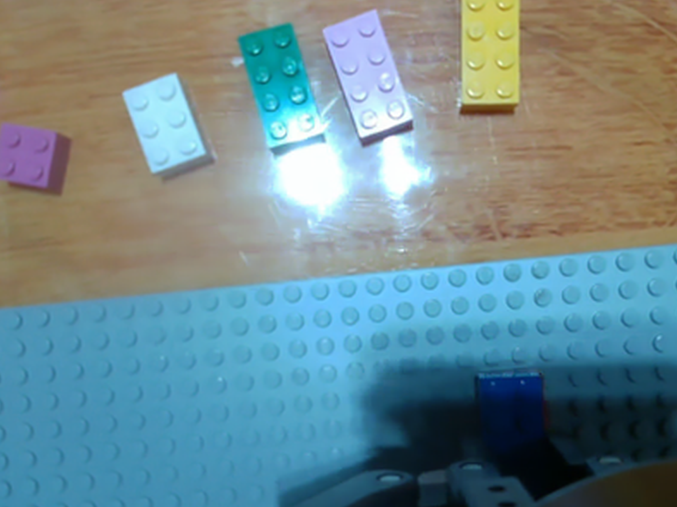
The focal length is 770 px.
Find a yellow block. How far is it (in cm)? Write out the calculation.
Pixel: (490, 2)
Opposite edges: (463, 48), (518, 48)
Apparent span = 518 − 463 = 55 px
True span ≈ 1.5 cm
Depth = focal length × true span / apparent span = 770 × 1.5 / 55 = 21.0 cm
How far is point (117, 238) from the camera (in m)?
0.228
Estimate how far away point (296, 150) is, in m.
0.228
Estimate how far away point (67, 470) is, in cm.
22.4
